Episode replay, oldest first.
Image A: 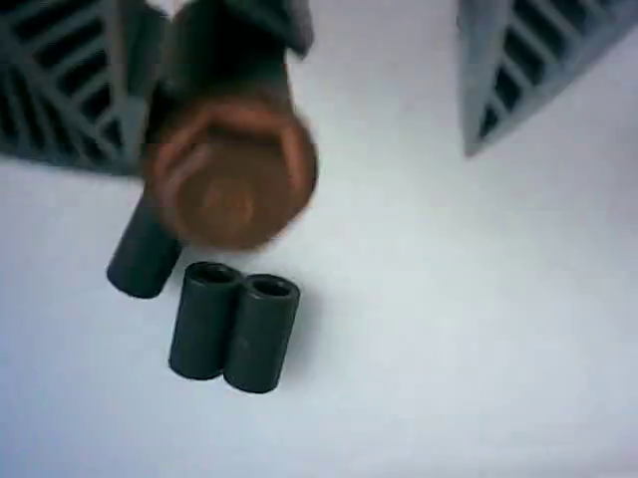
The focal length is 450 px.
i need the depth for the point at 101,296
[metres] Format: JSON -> {"result_m": 0.246}
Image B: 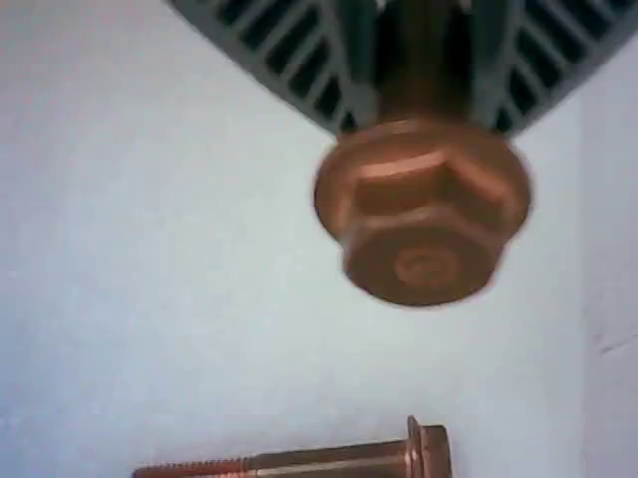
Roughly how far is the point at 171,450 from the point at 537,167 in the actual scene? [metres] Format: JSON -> {"result_m": 0.249}
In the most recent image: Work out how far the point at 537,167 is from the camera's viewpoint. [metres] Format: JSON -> {"result_m": 0.233}
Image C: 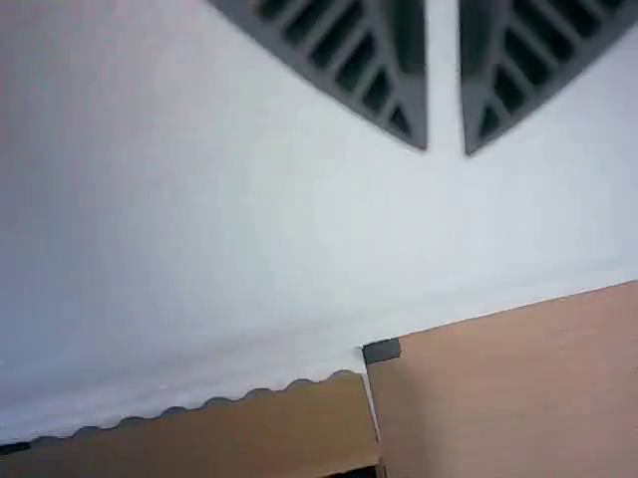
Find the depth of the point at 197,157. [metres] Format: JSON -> {"result_m": 0.194}
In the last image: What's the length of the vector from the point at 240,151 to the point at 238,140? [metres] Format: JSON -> {"result_m": 0.005}
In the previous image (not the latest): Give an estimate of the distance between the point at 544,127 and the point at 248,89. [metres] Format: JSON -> {"result_m": 0.154}
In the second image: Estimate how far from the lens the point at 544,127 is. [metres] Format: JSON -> {"result_m": 0.232}
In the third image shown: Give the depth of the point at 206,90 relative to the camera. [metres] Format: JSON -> {"result_m": 0.190}
